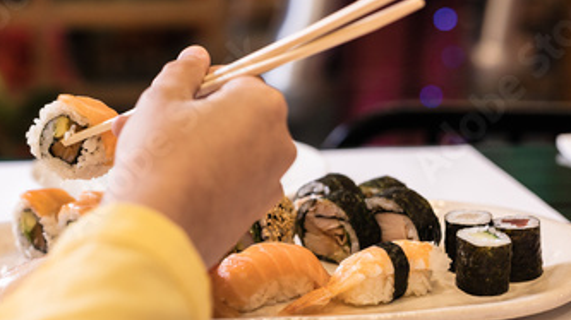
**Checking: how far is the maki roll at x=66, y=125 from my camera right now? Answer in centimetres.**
I'd estimate 75.4 centimetres.

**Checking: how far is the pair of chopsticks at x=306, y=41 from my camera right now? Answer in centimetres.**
I'd estimate 69.9 centimetres.

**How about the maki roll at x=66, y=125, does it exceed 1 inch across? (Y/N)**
Y

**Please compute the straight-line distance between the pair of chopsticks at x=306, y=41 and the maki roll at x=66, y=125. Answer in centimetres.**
It comes to 13.9 centimetres.

